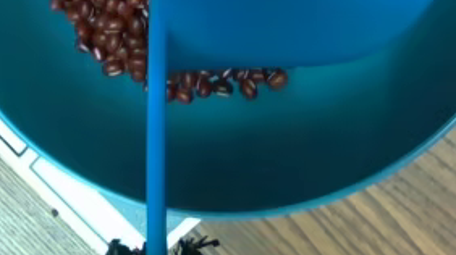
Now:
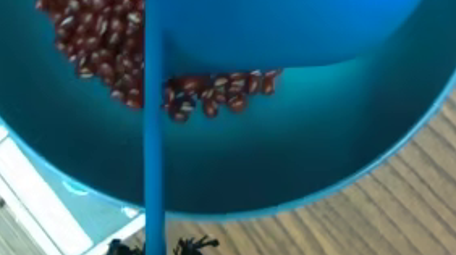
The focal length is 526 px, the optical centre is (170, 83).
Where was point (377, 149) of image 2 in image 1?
[443, 116]
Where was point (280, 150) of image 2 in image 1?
[333, 128]
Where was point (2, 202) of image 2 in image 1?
[55, 211]
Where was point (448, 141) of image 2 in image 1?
out of view
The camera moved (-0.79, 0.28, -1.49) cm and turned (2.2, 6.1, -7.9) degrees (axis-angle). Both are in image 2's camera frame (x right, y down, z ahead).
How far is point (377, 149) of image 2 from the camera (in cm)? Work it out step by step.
In image 1: (443, 116)
Lens distortion: small
Corrected for the turn = (443, 116) rotated by (-2.2, -6.1, 7.9) degrees = (369, 166)
Parallax in y = 166 - 149 = 17 px
Pixels from centre = 166 - 83 = 83 px
Depth = (focal length × move down - pixels from centre × move ahead) / parallax = (526 × 0.28 - 83 × (-1.49)) / 17 = (147.28 - (-123.67)) / 17 = 270.95 / 17 = 15.9 cm
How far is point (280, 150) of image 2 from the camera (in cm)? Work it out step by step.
In image 1: (333, 128)
Lens distortion: small
Corrected for the turn = (333, 128) rotated by (-2.2, -6.1, 7.9) degrees = (265, 165)
Parallax in x = 265 - 280 = -15 px
Pixels from centre = 265 - 170 = 95 px
Depth = (focal length × move right - pixels from centre × move ahead) / parallax = (526 × (-0.79) - 95 × (-1.49)) / (-15) = (-415.54 - (-141.55)) / (-15) = -273.99 / (-15) = 18.3 cm
